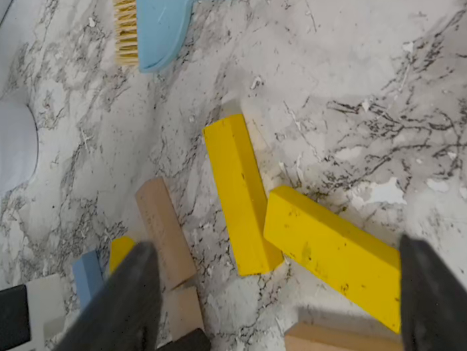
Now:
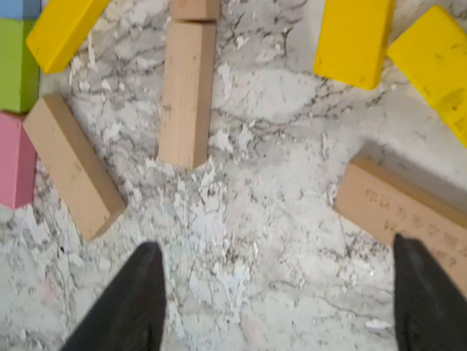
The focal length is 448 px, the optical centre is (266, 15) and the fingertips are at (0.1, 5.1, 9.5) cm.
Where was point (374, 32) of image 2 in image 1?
[254, 227]
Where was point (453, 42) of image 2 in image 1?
[288, 211]
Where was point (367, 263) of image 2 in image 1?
out of view
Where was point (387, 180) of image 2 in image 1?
[308, 337]
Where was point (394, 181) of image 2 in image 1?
[313, 335]
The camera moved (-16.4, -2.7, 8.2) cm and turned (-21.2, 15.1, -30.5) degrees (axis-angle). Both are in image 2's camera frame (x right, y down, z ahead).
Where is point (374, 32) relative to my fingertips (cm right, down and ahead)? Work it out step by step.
In image 1: (254, 227)
Lens distortion: small
Corrected for the turn = (254, 227) rotated by (21.2, -15.1, 30.5) degrees = (80, -3)
Shift in x = 80 - 374 = -294 px
Pixels from centre = 80 - 266 = -186 px
Depth = (focal length · move right - pixels from centre · move ahead) / shift = (448 · (-16.4) - (-186) · 8.2) / (-294) = (-7347.2 - (-1525.2)) / (-294) = -5822 / (-294) = 19.8 cm
Right of the camera = (x - centre x) · depth / focal length = (374 - 266) · 19.8 / 448 = 4.8 cm
Down from the camera = (y - centre y) · depth / focal length = (32 - 15) · 19.8 / 448 = 0.8 cm
Offset = (right, down, depth) - fingertips = (4.8, 0.8, 19.8) - (0.1, 5.1, 9.5) = (4.7, -4.3, 10.3) cm
Would closing now pinch that exact spot? no
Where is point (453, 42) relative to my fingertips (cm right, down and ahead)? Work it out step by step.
In image 1: (288, 211)
Lens distortion: small
Corrected for the turn = (288, 211) rotated by (21.2, -15.1, 30.5) degrees = (118, -1)
Shift in x = 118 - 453 = -335 px
Pixels from centre = 118 - 266 = -148 px
Depth = (focal length · move right - pixels from centre · move ahead) / shift = (448 · (-16.4) - (-148) · 8.2) / (-335) = (-7347.2 - (-1213.6)) / (-335) = -6133.6 / (-335) = 18.3 cm
Right of the camera = (x - centre x) · depth / focal length = (453 - 266) · 18.3 / 448 = 7.6 cm
Down from the camera = (y - centre y) · depth / focal length = (42 - 15) · 18.3 / 448 = 1.1 cm
Offset = (right, down, depth) - fingertips = (7.6, 1.1, 18.3) - (0.1, 5.1, 9.5) = (7.5, -4.0, 8.8) cm
Would closing now pinch that exact spot? no
